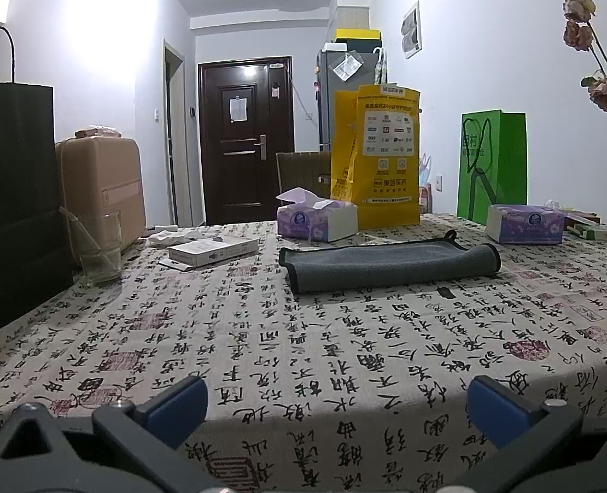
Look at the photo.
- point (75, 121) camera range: 265.6 centimetres
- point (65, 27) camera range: 237.5 centimetres
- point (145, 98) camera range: 304.8 centimetres
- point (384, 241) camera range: 74.7 centimetres
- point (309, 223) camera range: 77.2 centimetres
